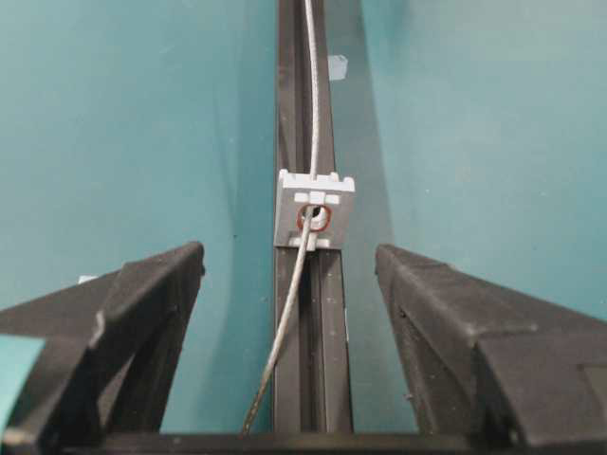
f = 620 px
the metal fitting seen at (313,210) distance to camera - 17.1 cm
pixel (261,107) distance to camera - 27.2 cm
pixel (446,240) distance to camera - 23.8 cm
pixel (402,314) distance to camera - 13.5 cm
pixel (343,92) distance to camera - 28.5 cm
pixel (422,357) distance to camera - 12.7 cm
